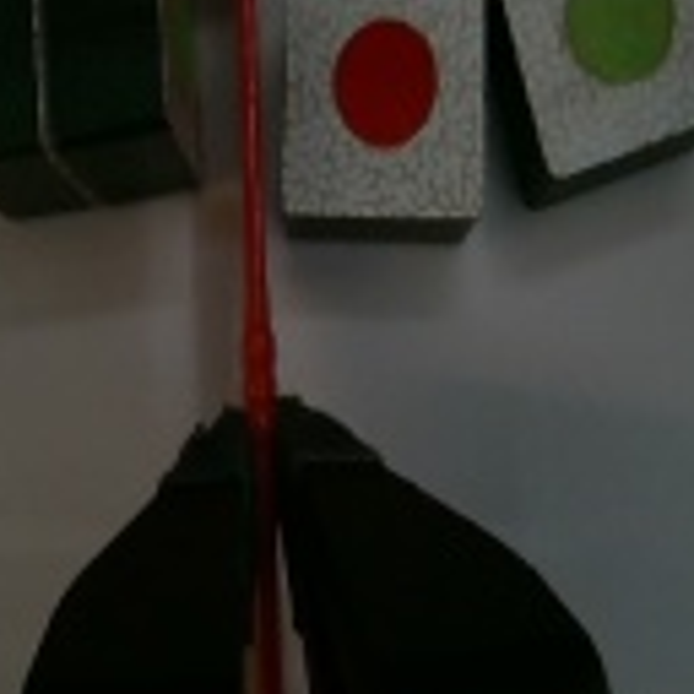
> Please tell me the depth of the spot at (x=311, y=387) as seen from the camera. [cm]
15.7 cm
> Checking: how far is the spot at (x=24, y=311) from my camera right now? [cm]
15.7 cm
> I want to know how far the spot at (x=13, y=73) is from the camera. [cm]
12.6 cm
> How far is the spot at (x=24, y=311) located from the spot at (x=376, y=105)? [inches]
2.9 in
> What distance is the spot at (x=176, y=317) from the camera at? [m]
0.158 m
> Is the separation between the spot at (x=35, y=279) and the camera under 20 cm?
Yes
